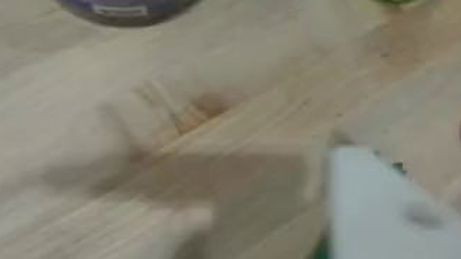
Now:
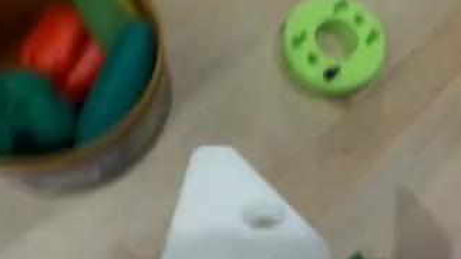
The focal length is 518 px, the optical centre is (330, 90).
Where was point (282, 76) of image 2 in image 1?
out of view
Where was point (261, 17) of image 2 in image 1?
out of view
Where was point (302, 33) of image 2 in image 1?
out of view
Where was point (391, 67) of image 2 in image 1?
out of view
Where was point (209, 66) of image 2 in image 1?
out of view
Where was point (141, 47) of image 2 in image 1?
out of view
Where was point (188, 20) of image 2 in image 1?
out of view
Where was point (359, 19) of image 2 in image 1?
out of view
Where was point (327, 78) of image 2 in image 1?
out of view
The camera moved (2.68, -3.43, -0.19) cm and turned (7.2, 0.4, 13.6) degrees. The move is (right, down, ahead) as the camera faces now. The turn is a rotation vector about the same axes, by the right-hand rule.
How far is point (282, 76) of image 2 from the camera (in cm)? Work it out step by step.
Same point in image 1: out of view, so can't triangulate
Depth ≈ 43.8 cm
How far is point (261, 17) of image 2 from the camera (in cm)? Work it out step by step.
Same point in image 1: out of view, so can't triangulate
Depth ≈ 45.5 cm
